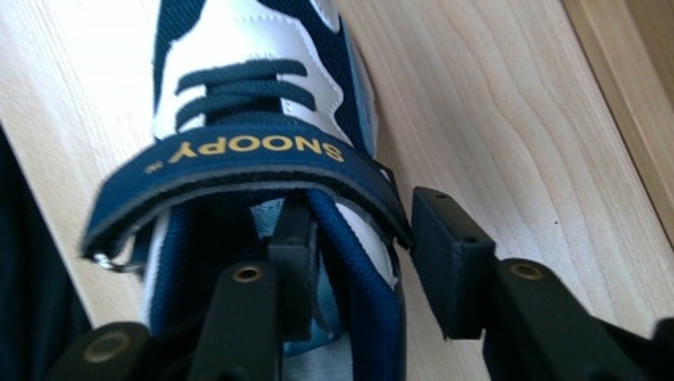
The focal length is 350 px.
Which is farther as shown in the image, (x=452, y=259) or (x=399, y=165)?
(x=399, y=165)

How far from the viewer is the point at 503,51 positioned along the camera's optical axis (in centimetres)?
17.4

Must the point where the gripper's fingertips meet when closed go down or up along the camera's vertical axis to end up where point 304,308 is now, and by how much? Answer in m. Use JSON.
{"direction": "down", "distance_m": 0.018}

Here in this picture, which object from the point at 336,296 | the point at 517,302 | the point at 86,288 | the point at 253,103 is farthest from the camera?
the point at 86,288

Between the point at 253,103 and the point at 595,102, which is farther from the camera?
the point at 595,102

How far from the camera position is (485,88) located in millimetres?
174

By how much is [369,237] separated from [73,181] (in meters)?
0.16

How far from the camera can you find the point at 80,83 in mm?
168

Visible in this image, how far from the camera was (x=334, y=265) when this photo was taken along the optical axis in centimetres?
8.3

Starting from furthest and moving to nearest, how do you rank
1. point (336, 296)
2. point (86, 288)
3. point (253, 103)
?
point (86, 288)
point (253, 103)
point (336, 296)

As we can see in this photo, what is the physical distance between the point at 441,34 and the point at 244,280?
6.31 inches

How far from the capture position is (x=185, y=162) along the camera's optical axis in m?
0.08

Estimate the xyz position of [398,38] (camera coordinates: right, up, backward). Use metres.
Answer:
(0.031, 0.076, -0.173)

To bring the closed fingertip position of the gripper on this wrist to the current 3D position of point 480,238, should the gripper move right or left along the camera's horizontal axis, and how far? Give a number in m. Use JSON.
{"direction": "right", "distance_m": 0.022}

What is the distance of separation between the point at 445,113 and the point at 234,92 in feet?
0.36

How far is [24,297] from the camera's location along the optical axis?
0.20 meters

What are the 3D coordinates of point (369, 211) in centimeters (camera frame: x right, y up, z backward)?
(0.9, -0.6, -9.9)

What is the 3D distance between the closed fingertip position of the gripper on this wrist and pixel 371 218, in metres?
0.01

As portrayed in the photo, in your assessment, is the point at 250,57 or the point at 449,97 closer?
the point at 250,57

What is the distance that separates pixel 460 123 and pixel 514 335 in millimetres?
132

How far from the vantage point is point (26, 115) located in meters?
0.17

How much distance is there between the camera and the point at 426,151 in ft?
0.57

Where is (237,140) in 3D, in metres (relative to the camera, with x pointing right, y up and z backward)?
(-0.024, 0.012, -0.084)

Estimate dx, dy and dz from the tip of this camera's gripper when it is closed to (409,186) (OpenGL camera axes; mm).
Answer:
(28, 8, -61)

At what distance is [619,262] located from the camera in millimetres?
176

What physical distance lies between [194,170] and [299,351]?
0.06 metres

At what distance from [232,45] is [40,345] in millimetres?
224
